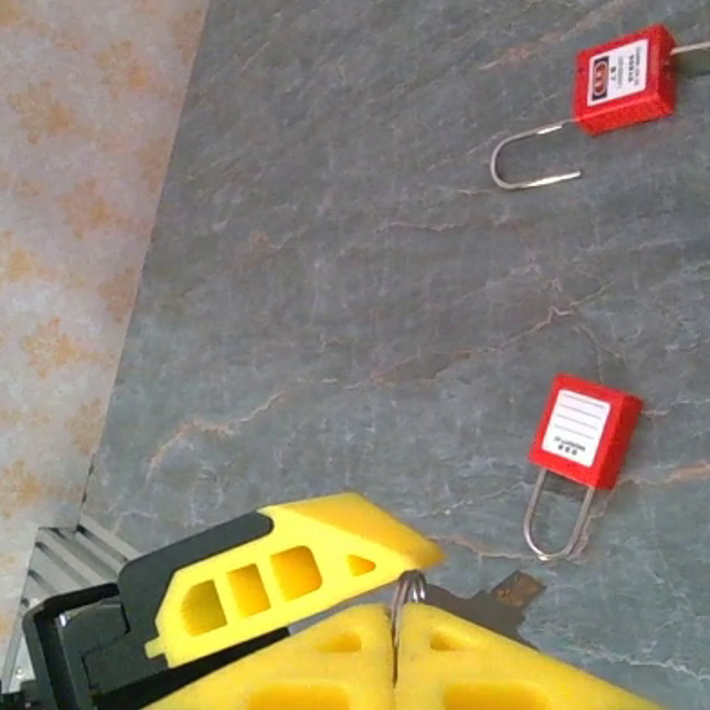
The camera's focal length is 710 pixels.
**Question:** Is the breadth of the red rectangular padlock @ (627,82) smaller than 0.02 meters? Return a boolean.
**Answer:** False

